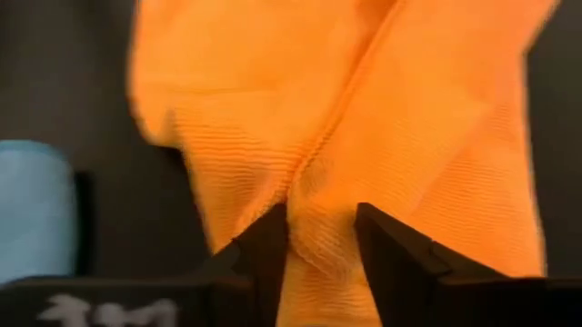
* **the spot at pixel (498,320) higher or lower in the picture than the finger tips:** lower
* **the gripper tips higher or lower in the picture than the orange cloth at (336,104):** lower
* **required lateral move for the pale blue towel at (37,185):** left
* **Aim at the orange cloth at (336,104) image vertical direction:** up
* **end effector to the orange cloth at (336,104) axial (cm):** 2.9
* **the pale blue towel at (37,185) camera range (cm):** 13.4
